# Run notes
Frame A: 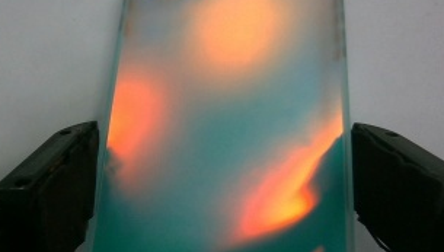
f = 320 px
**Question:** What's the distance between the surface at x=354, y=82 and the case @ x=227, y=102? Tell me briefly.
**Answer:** About 5.2cm.

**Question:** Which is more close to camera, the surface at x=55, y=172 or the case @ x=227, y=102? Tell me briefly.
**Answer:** the surface at x=55, y=172

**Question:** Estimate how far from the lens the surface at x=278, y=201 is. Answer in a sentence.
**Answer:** It's roughly 8.3cm from the lens.

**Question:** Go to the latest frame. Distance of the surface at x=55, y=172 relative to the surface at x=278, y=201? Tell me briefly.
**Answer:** Around 5.4cm, point to point.

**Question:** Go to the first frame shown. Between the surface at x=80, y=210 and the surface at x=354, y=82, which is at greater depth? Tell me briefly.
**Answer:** The surface at x=354, y=82, by depth.

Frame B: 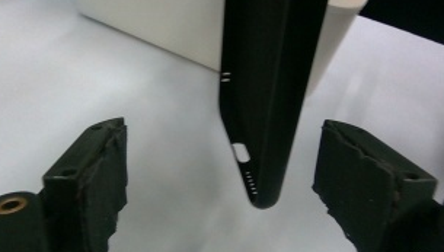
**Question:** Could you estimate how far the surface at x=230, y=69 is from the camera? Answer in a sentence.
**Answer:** It's about 20.5cm away.

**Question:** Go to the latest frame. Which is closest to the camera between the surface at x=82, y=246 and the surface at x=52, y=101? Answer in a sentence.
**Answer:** Pretty sure it's the surface at x=82, y=246.

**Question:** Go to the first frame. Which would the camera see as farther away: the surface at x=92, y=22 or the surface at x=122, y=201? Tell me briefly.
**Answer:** The surface at x=92, y=22, by depth.

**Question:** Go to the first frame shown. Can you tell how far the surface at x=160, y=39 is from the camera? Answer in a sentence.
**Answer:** Its depth is about 9.2cm.

